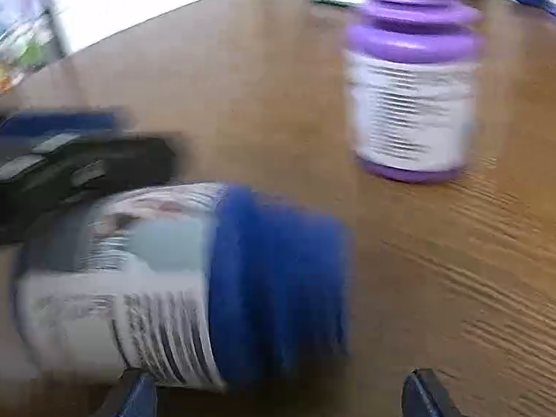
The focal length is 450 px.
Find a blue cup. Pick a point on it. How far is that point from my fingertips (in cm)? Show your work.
Where the fingertips would meet: pixel (283, 378), depth ≈ 12.9 cm
Blue cup: pixel (184, 286), depth ≈ 11.2 cm
Ahead = object depth - fingertip depth = 11.2 - 12.9 = -1.7 cm
Right of the fingertips ≈ -2.5 cm
Down from the fingertips ≈ -2.9 cm
Straight-line distance = sqrt(ahead^2 + right^2 + down^2) = sqrt((-1.7)^2 + (-2.5)^2 + (-2.9)^2) = 4.2 cm
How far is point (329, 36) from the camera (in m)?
0.409
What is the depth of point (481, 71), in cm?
31.6
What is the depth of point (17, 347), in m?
0.171
